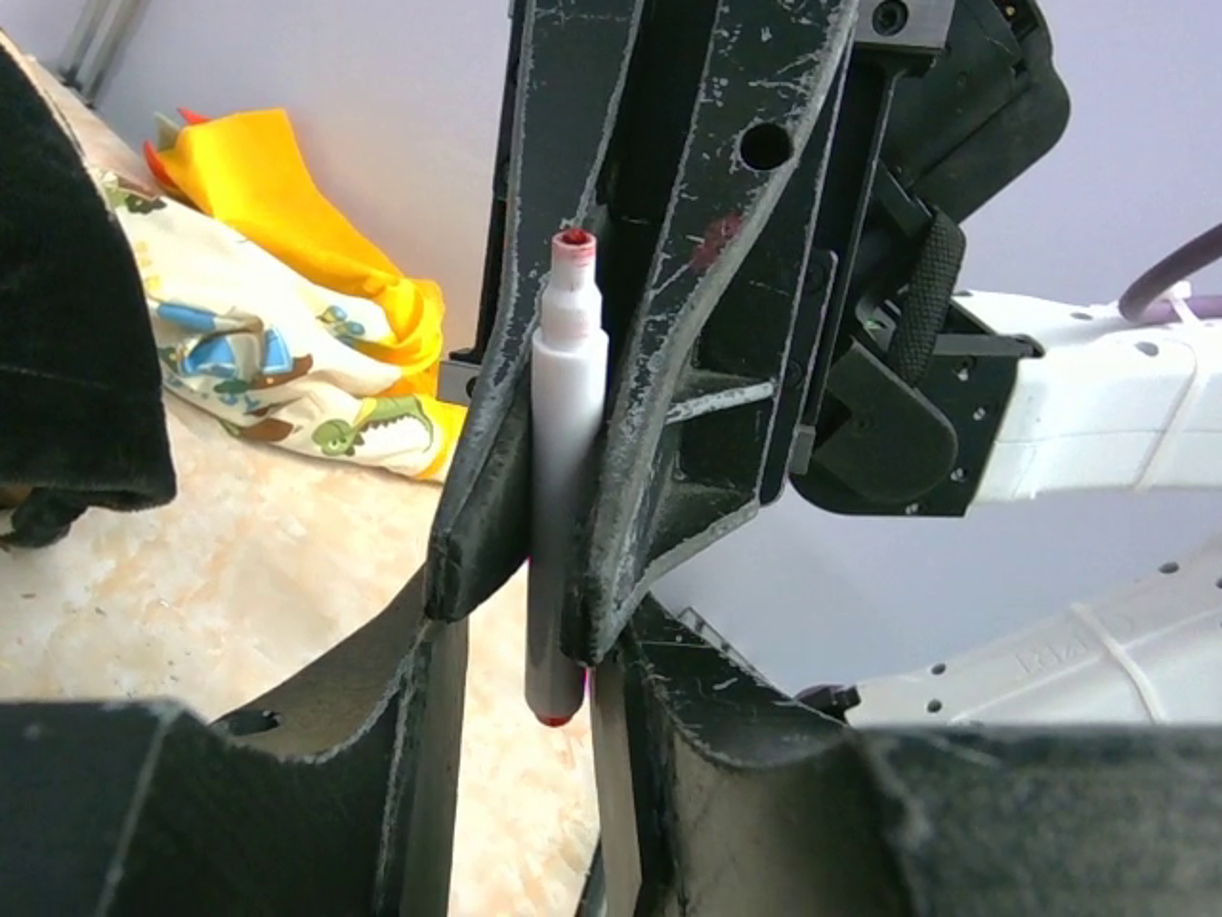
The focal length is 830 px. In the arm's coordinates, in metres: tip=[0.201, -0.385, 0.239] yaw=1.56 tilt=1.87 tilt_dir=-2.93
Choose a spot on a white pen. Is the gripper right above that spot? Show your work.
White pen: at (569, 339)
Where the gripper would land: (525, 565)
Offset right in the picture ~ -0.028 m, after correcting for the viewing angle (in raw pixels, the point is right of the landing spot)
Offset up in the picture ~ -0.029 m, after correcting for the viewing angle (in raw pixels, the point is above the landing spot)
Picture right, in the arm's axes = (cos(yaw), sin(yaw)) = (cos(1.56), sin(1.56)) = (0.011, 1.000)
Picture up, in the arm's axes = (-sin(yaw), cos(yaw)) = (-1.000, 0.011)
Move = offset right * picture right + offset up * picture up = -0.028 * (0.011, 1.000) + (-0.029) * (-1.000, 0.011) = (0.029, -0.028) m
Goal = tip + move = (0.201, -0.385) + (0.029, -0.028) = (0.230, -0.413) m
Distance to move = sqrt(0.029**2 + (-0.028)**2) = 0.040 m
Lined up (within 0.02 m)? 0.040 >= 0.02, so no
